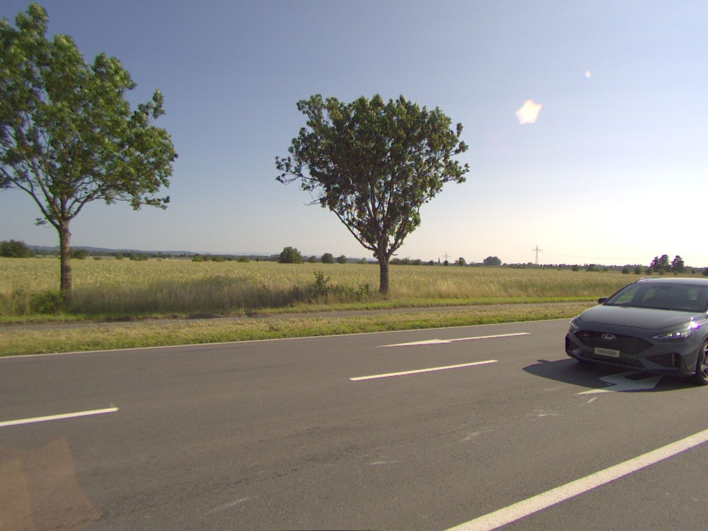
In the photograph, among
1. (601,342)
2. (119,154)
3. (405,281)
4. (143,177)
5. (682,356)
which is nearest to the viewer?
(682,356)

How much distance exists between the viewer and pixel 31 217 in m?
14.6

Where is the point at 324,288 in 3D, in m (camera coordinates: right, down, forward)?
(-1.46, 1.09, 21.40)

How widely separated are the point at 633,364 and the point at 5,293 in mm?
17687

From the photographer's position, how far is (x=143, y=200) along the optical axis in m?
16.4

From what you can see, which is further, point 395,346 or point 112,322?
point 112,322

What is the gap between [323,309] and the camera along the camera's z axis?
1764cm

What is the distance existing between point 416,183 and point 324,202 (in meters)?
5.26

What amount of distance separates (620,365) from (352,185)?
1572 centimetres

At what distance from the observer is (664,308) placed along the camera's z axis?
22.7 ft

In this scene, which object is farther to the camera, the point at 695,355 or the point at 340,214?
the point at 340,214

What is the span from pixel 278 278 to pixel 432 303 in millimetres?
8477

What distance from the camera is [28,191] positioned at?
1474cm

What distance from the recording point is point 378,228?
22230mm

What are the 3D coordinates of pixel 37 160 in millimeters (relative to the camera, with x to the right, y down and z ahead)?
(-10966, -3503, 14533)

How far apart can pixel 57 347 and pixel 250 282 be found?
14.6 metres

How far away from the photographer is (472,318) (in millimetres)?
13920

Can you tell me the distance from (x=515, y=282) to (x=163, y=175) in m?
24.1

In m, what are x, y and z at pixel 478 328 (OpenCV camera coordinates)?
(3.27, 1.60, 11.68)

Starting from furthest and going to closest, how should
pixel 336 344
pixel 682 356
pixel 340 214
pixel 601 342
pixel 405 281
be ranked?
pixel 405 281
pixel 340 214
pixel 336 344
pixel 601 342
pixel 682 356

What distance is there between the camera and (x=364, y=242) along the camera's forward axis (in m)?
22.7

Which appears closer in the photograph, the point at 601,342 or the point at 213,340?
the point at 601,342

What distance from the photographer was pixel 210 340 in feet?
29.4
